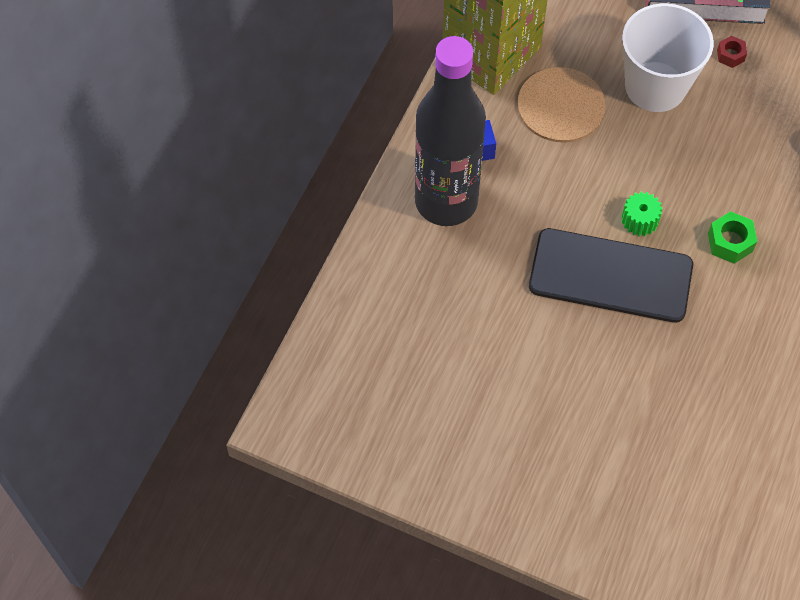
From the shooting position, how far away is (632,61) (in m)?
1.380

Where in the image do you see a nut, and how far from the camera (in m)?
[735, 46], 1.472 m

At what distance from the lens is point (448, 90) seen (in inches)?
47.95

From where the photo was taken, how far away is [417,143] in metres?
1.298

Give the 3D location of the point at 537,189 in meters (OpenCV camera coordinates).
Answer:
(0.130, -0.104, 1.405)

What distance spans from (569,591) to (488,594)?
36.88 inches

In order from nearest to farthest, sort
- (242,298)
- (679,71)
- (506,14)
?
(506,14), (679,71), (242,298)

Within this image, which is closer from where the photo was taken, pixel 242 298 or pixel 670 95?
pixel 670 95

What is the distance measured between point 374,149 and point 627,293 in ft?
3.931

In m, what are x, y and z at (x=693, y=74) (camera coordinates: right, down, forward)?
(0.272, -0.209, 1.380)

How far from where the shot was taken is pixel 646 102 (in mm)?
1430

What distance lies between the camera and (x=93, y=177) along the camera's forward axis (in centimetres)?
164.8

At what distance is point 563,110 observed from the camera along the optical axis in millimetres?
1441

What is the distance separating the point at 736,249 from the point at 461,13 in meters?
0.334

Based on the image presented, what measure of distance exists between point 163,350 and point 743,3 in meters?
0.985

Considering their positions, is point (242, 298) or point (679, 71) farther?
point (242, 298)

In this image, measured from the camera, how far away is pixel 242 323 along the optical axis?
7.696 ft

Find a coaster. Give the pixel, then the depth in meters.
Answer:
(561,104), 1.444 meters

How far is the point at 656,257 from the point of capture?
136.3 centimetres
